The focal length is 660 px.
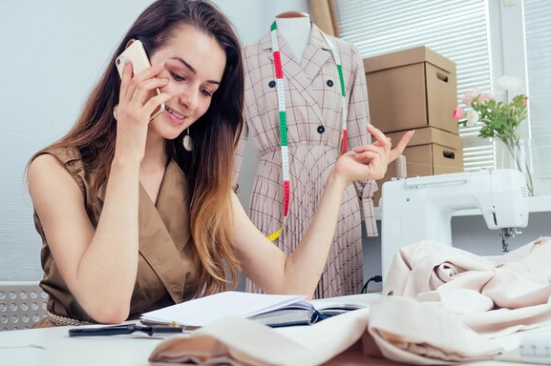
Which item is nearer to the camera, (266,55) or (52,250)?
(52,250)

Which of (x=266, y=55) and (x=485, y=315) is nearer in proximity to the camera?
(x=485, y=315)

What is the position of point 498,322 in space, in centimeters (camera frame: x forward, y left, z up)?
(78, -27, -17)

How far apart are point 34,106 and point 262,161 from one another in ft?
2.94

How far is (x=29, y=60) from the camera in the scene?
87.9 inches

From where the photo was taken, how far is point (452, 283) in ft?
3.28

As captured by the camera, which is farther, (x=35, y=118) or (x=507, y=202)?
(x=35, y=118)

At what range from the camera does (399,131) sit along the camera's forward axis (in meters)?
2.84

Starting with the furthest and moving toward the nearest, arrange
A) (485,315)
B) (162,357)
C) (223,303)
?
(223,303)
(485,315)
(162,357)

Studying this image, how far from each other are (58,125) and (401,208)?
1249 mm

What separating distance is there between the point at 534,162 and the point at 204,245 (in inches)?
60.3

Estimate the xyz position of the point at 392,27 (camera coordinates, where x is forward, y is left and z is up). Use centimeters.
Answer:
(336, -60, 80)

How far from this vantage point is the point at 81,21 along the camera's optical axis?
2447 mm

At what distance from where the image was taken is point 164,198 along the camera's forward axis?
1555mm

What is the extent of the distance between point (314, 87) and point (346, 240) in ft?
2.07

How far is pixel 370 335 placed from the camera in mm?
641

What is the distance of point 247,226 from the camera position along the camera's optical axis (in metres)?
1.70

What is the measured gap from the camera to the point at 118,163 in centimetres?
132

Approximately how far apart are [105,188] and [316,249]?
1.79 feet

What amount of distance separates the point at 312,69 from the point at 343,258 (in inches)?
30.4

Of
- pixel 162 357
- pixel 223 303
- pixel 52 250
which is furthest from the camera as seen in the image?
pixel 52 250

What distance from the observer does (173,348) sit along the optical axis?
62cm

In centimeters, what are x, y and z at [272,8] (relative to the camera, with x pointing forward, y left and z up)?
(339, 1, 90)
